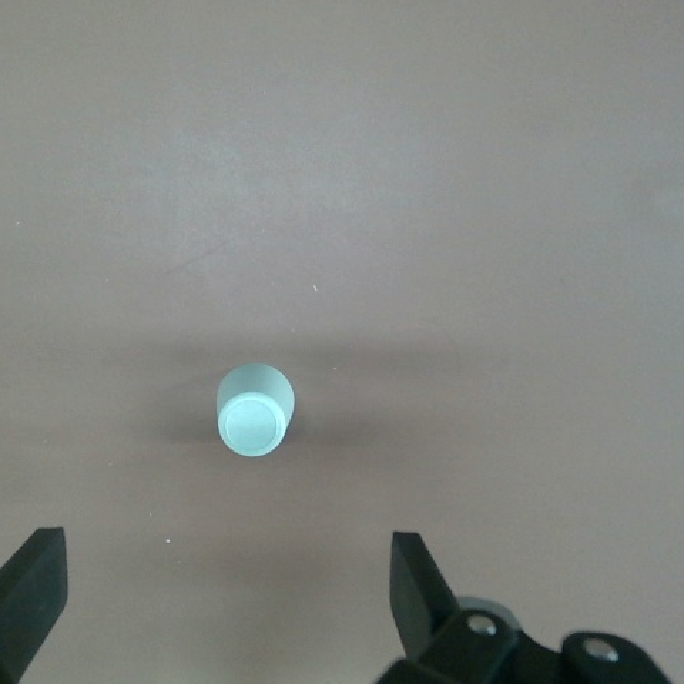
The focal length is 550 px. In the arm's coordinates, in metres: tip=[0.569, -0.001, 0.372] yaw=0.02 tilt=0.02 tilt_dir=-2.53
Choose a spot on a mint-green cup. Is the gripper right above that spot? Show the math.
Mint-green cup: pixel (257, 399)
Going straight down, the gripper lands at: (262, 356)
Gap right in the picture ≈ -0.003 m
Gap up in the picture ≈ -0.023 m
Picture right, in the arm's axes = (cos(yaw), sin(yaw)) = (cos(0.02), sin(0.02)) = (1.000, 0.020)
Picture up, in the arm's axes = (-sin(yaw), cos(yaw)) = (-0.020, 1.000)
Move = gap right * picture right + gap up * picture up = -0.003 * (1.000, 0.020) + (-0.023) * (-0.020, 1.000) = (-0.003, -0.023) m
Goal = tip + move = (0.569, -0.001) + (-0.003, -0.023) = (0.566, -0.024) m
Length of the move = sqrt((-0.003)^2 + (-0.023)^2) = 0.023 m
Lined up (within 0.02 m)? 0.023 >= 0.02, so no
